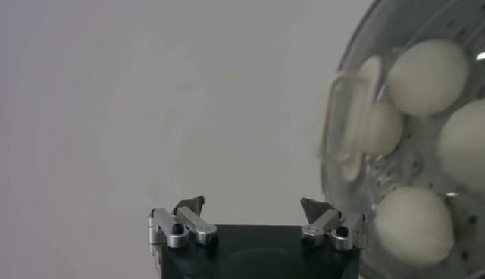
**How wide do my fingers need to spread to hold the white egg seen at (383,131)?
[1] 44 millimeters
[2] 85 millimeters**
1

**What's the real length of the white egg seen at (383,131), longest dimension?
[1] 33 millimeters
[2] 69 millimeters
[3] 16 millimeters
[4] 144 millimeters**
2

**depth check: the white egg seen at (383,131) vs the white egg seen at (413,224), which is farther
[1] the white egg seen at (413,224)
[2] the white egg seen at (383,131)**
2

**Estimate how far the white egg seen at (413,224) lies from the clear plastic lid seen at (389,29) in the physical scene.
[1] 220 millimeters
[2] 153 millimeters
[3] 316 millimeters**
1

